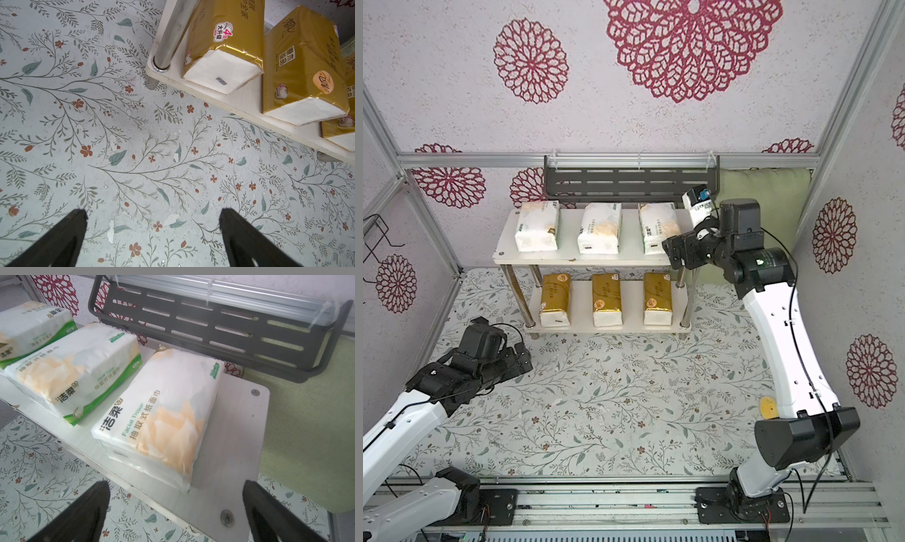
### How far away along the pointing direction is the gold boxes at 304,67 from the gripper fingertips?
0.163 meters.

### How far sideways must you move the gripper to be aligned with the gold boxes at 304,67?
Right: 0.209 meters.

### Vertically, in the tool's frame, how far is it from the tool tip's line to the gold boxes at 304,67?
Up: 0.070 meters.

